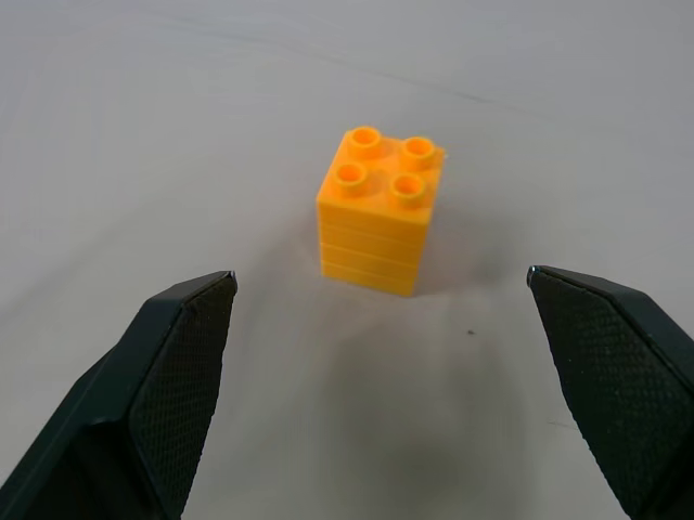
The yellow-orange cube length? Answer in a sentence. Lengthwise, the yellow-orange cube comes in at around 5.0 centimetres.
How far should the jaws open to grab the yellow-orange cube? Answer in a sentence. The width across the yellow-orange cube works out to 3.3 centimetres.
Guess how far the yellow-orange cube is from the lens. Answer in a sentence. The yellow-orange cube lies at roughly 12.0 centimetres from the camera.
